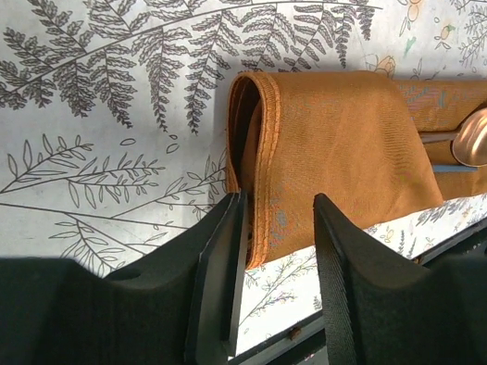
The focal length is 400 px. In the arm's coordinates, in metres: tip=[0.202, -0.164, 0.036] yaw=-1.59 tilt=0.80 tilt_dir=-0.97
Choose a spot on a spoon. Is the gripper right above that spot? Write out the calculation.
Spoon: pixel (484, 135)
Going straight down, the gripper lands at: (264, 188)
Offset right in the image ≈ 0.191 m
Offset up in the image ≈ -0.029 m (as if seen from straight overhead; perspective puts the point's pixel above the landing spot)
Image right, in the arm's axes = (cos(yaw), sin(yaw)) = (cos(-1.59), sin(-1.59)) = (-0.019, -1.000)
Image up, in the arm's axes = (-sin(yaw), cos(yaw)) = (1.000, -0.019)
Move = offset right × image right + offset up × image up = 0.191 × (-0.019, -1.000) + (-0.029) × (1.000, -0.019) = (-0.033, -0.190) m
New position = tip + move = (0.202, -0.164) + (-0.033, -0.190) = (0.169, -0.354) m
Length of the move = √((-0.033)² + (-0.190)²) = 0.193 m
Lined up (within 0.02 m)? 0.193 ≥ 0.02, so no
